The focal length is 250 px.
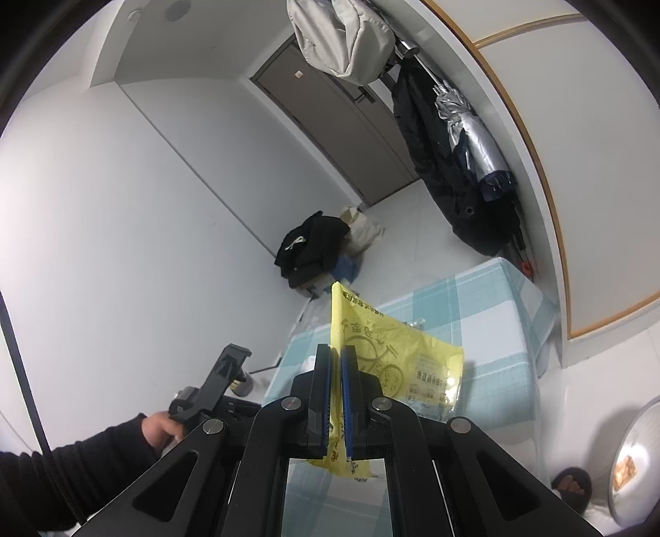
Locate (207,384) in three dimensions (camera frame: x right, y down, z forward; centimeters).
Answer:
(-13.6, 10.5, 23.0)

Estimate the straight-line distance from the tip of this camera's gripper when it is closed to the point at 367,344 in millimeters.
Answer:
18

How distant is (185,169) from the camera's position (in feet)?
3.98

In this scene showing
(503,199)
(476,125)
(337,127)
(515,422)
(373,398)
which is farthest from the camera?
(337,127)

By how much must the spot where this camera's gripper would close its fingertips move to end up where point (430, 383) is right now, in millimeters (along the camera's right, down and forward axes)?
(65, 32, 31)

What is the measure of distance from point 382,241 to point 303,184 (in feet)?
2.89

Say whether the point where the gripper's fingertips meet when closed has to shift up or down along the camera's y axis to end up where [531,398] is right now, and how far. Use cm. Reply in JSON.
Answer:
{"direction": "down", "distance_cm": 5.7}

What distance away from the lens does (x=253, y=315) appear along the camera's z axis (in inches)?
50.49

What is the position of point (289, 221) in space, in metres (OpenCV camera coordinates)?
(-0.328, -0.451, 1.741)

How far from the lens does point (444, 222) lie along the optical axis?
1.31 metres

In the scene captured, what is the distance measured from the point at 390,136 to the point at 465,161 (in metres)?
2.07

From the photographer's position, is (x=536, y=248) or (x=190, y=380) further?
(x=190, y=380)

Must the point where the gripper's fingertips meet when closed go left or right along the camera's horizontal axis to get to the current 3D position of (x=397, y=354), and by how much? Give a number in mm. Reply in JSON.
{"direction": "right", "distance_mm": 36}

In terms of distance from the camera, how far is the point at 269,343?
50.96 inches

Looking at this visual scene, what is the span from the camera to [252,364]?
3.864 feet

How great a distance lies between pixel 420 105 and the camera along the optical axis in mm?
355

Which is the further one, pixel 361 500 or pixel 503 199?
pixel 503 199

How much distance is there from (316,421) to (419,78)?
515 mm

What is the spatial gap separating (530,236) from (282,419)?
0.57 metres

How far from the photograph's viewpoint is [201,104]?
4.703ft

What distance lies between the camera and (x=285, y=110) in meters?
2.10

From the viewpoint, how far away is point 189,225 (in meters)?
1.16

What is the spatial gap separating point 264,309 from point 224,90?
81.85 inches

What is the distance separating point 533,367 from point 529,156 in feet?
0.78

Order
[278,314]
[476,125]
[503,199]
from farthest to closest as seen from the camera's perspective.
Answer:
[278,314] > [503,199] > [476,125]

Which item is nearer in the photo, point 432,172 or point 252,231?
point 432,172

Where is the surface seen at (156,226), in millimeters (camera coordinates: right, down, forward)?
(-889, -289, 1005)
